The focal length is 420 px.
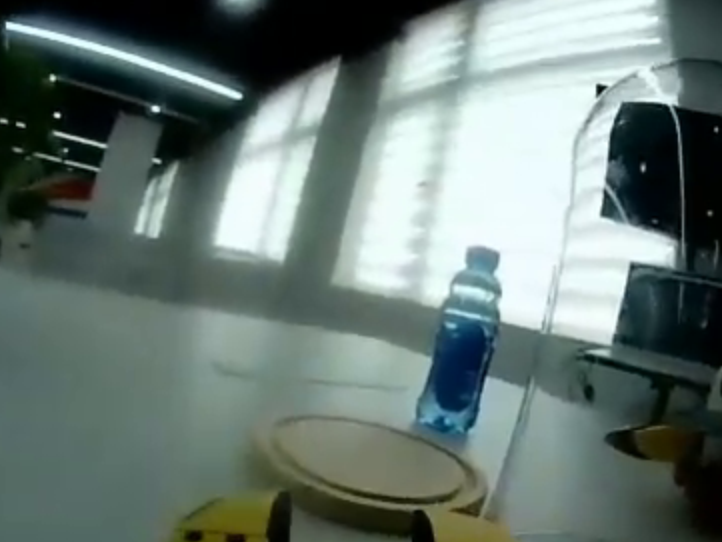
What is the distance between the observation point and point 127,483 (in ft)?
0.617

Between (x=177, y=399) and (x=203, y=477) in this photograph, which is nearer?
(x=203, y=477)

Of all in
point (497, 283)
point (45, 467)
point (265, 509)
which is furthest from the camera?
point (497, 283)

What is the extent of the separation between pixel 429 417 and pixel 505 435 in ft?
0.425

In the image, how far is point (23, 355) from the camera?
34.2 cm

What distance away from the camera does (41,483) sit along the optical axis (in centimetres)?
15.2

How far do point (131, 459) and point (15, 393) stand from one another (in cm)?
13.9

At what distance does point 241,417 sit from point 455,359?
0.781 feet

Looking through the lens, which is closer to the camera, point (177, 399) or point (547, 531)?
point (547, 531)

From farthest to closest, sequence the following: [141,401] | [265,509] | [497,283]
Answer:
[497,283]
[141,401]
[265,509]

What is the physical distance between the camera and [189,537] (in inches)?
3.06

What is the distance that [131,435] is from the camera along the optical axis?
256 millimetres

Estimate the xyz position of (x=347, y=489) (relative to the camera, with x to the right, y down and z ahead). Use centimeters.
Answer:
(-0.9, 12.6, 22.5)

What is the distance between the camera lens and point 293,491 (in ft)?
0.746

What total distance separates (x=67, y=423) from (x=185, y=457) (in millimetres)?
95

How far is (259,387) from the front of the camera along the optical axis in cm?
51.0

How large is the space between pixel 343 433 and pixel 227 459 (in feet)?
0.341

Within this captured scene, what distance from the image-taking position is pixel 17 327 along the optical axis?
44.5cm

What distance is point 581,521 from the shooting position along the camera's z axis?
0.250 metres

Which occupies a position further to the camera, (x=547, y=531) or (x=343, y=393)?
(x=343, y=393)

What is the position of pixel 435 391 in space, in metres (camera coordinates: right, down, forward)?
(0.084, 0.135, 0.465)

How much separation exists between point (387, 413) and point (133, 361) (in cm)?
33.3

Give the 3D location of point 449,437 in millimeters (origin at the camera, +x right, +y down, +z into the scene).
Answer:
(100, 187, 449)
